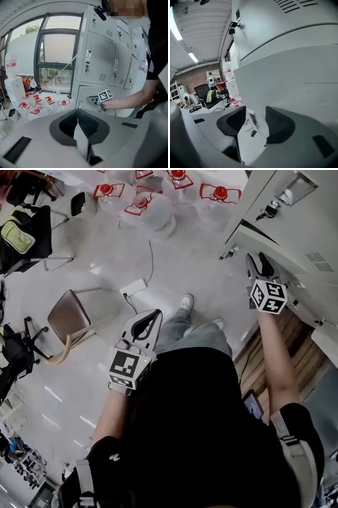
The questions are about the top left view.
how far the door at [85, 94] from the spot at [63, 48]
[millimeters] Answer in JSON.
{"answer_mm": 1119}

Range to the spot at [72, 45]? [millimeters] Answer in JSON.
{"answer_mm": 930}

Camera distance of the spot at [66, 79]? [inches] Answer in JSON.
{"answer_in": 46.6}

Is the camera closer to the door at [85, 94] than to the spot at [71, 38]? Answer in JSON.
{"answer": true}

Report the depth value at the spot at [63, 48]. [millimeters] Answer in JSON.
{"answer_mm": 931}

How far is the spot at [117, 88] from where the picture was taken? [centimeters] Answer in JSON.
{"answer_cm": 55.6}

